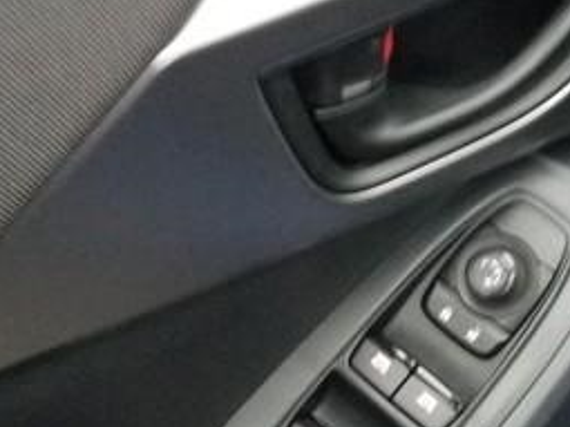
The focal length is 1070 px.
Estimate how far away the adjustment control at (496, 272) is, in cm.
44.3
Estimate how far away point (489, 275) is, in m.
0.435
